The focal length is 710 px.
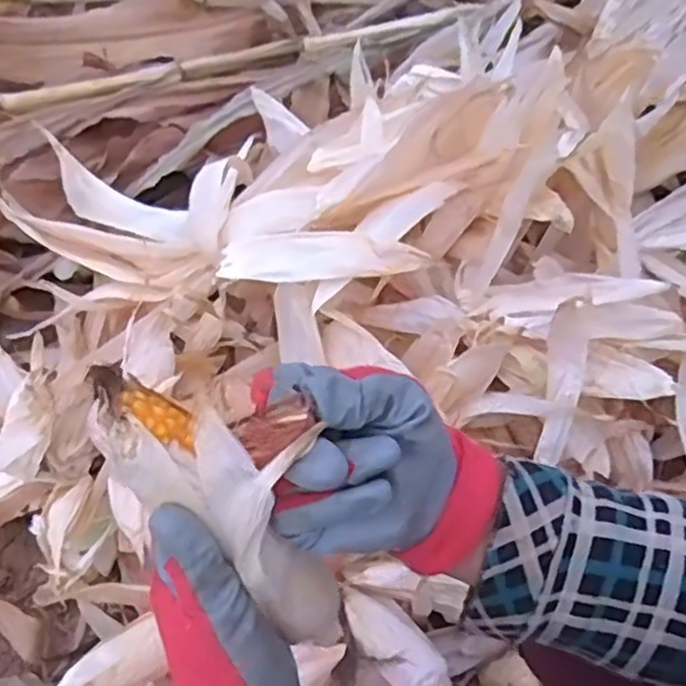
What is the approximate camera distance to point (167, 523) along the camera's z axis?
0.279 meters

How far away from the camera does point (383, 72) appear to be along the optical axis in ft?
3.154

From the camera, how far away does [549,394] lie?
0.723m

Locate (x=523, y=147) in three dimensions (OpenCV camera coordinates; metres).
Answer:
(0.163, -0.168, 0.735)

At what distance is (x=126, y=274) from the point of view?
0.877 meters

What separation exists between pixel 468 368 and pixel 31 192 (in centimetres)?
57.1

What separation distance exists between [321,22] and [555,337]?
1.950 feet

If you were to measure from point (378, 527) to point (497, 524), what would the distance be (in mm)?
59

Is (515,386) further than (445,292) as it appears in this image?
No

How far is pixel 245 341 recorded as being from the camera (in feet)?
2.689

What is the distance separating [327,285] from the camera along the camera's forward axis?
75.0 cm

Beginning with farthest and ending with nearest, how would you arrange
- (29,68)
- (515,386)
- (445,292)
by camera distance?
(29,68) > (445,292) > (515,386)

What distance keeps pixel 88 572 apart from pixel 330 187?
485mm

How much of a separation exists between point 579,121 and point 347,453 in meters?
0.543

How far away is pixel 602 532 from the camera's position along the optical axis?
1.121 feet

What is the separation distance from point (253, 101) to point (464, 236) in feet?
1.092

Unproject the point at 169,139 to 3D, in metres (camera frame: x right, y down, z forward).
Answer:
(-0.232, -0.250, 0.998)

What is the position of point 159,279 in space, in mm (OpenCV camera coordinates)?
(-217, -65, 854)

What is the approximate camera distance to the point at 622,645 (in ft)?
1.122

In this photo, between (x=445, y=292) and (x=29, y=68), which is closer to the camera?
(x=445, y=292)

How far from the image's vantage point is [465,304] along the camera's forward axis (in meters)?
0.786

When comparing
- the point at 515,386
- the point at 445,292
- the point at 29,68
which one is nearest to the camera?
the point at 515,386
